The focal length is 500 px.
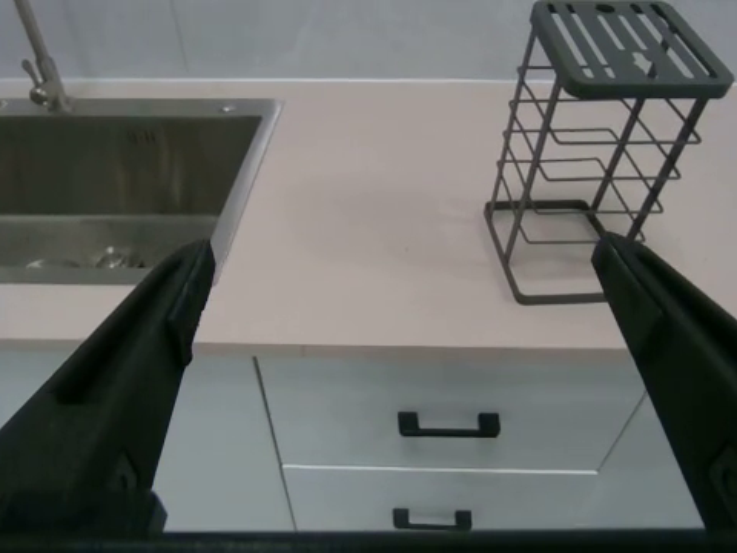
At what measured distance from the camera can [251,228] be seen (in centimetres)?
51.7

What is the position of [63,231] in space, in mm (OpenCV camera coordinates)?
(-465, -69, 765)

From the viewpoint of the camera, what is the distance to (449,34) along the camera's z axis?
2.615ft

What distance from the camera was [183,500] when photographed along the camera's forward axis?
2.025 ft

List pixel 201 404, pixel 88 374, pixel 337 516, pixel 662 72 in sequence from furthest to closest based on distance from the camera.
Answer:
pixel 337 516 → pixel 201 404 → pixel 662 72 → pixel 88 374

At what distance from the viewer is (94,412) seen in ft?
0.250

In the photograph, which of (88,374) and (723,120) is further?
(723,120)

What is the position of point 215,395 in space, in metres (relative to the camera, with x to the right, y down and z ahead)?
(-0.142, 0.111, 0.465)

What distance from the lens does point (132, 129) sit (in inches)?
28.59

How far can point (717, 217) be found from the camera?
54.4 centimetres

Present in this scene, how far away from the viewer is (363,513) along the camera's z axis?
2.105ft

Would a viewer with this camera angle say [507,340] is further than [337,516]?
No

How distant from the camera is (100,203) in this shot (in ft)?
2.559

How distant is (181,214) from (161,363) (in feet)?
2.435

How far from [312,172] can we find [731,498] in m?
0.560

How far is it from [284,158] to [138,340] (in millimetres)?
562

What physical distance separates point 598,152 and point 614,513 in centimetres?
47.1

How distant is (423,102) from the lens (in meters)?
0.772

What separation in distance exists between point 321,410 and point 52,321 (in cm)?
24.4

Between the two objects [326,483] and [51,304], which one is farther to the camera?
[326,483]

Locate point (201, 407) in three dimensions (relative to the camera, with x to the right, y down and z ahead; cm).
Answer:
(-16.0, 12.6, 47.9)

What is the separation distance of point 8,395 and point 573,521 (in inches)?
26.82

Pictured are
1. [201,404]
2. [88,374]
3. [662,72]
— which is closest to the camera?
[88,374]
